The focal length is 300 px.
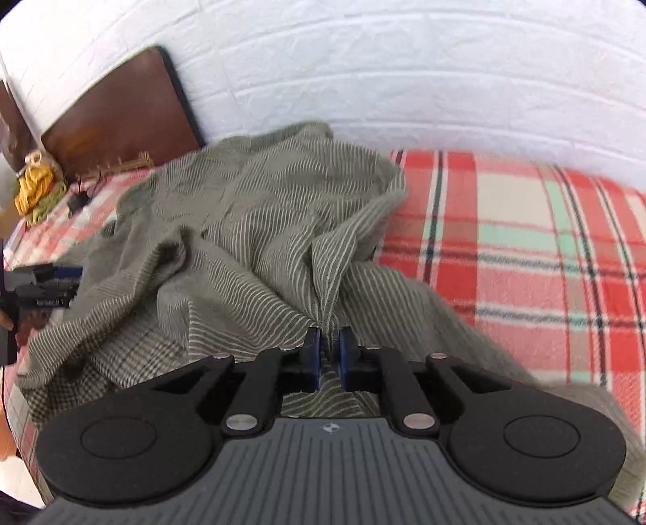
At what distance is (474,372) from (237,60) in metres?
0.462

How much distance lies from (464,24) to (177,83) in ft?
1.446

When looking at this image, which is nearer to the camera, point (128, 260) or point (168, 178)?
point (128, 260)

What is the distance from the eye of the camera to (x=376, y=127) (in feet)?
1.266

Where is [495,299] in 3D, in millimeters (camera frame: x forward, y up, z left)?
(199, -28, -122)

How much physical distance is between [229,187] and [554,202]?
37.4 centimetres

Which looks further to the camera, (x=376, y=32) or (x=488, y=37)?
(x=376, y=32)

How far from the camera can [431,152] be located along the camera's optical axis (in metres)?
0.335

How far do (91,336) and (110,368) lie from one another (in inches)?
1.40

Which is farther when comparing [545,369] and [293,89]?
[293,89]

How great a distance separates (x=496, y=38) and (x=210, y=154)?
418mm

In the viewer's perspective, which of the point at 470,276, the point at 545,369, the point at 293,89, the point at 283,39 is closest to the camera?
the point at 545,369

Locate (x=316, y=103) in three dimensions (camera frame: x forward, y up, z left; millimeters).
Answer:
(384, 221, 19)

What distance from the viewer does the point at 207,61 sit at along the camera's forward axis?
1.194 feet

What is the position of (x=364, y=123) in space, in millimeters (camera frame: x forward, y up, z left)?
(386, 189, -48)

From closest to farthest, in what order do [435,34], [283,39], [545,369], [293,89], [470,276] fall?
1. [545,369]
2. [470,276]
3. [435,34]
4. [283,39]
5. [293,89]

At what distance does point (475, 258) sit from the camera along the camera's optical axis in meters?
0.225

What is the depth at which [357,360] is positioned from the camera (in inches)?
3.74

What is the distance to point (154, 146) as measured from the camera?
517mm

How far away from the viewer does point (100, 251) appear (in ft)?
1.128

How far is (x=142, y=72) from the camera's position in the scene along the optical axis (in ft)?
1.250

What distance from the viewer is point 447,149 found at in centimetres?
36.9

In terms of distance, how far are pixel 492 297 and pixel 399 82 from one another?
0.280m
